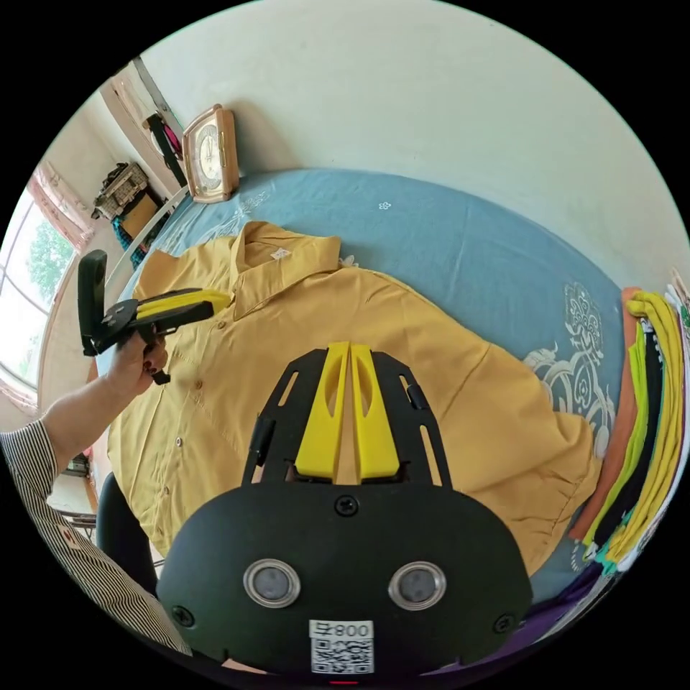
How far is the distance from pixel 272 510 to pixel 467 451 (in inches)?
7.82

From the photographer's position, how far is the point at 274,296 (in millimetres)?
299

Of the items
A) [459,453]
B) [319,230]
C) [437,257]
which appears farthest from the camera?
[319,230]

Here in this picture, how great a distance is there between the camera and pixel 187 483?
233 mm

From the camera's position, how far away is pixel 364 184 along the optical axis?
388 millimetres

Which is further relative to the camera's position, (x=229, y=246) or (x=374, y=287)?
(x=229, y=246)

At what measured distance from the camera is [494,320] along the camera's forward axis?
0.782 feet

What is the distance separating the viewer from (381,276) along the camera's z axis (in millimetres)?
273

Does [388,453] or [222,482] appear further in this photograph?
[222,482]

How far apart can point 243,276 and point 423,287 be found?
29.2cm

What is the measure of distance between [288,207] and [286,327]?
358 millimetres

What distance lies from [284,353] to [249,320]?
0.095 meters

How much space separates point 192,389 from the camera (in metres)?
0.294

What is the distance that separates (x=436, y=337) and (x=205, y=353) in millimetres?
376

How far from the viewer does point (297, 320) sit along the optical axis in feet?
0.925

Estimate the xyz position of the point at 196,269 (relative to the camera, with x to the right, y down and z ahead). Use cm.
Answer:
(-39.6, -21.1, 41.2)

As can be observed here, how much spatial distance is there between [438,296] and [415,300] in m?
0.050

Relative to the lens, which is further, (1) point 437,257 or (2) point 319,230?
(2) point 319,230

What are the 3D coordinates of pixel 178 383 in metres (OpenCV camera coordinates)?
(-0.330, 0.062, 0.306)

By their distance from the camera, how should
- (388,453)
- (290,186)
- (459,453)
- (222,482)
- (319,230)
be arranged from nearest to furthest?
(388,453) < (459,453) < (222,482) < (319,230) < (290,186)

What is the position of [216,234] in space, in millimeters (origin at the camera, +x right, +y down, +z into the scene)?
(-397, -350, 471)

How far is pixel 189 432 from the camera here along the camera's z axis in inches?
10.48

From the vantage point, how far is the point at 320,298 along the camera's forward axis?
0.280 m
